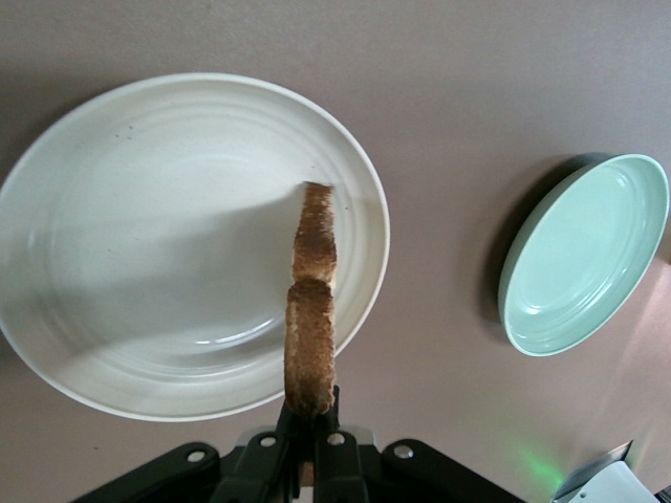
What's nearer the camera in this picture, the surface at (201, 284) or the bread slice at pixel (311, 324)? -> Of the bread slice at pixel (311, 324) and the surface at (201, 284), the one nearer the lens is the bread slice at pixel (311, 324).
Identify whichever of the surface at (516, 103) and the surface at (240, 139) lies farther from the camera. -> Of the surface at (516, 103) and the surface at (240, 139), the more remote from the camera is the surface at (516, 103).
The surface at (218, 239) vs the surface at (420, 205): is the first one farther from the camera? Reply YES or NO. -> NO
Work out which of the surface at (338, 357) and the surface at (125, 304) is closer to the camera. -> Of the surface at (125, 304) and the surface at (338, 357), the one nearer the lens is the surface at (125, 304).
